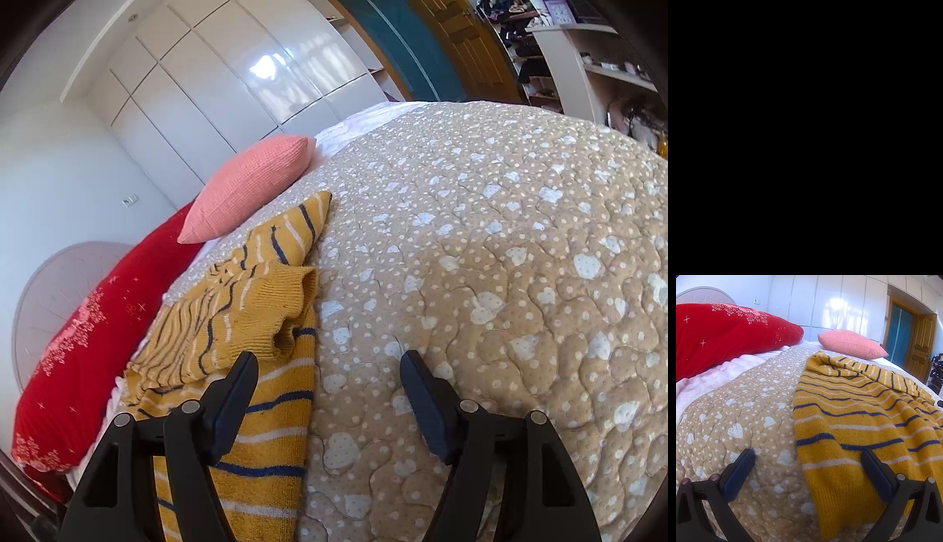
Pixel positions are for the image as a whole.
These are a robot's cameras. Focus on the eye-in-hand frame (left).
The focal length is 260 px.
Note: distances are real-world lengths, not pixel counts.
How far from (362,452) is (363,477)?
12mm

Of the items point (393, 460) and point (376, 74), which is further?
point (376, 74)

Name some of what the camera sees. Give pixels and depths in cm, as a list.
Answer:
- sweater (249, 316): 15.9 cm

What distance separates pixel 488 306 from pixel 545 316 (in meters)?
0.027

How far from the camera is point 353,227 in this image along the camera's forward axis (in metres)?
0.224

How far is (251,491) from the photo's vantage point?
8.4cm

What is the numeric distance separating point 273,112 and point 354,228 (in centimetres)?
202.0

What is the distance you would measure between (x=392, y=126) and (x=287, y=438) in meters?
0.508

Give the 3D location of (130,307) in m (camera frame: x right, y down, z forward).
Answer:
(-0.521, 0.053, 0.515)

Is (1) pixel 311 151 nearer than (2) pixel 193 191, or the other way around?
(1) pixel 311 151

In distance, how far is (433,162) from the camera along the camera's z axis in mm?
217

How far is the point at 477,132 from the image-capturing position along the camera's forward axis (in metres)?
0.206

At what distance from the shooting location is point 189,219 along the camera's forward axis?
1.846 ft

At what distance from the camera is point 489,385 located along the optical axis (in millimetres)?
75

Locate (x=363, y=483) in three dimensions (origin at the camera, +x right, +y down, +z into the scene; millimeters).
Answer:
(13, 77, 77)

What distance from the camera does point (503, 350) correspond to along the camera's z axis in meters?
0.079

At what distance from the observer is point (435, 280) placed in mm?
126

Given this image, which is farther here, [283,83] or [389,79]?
[389,79]
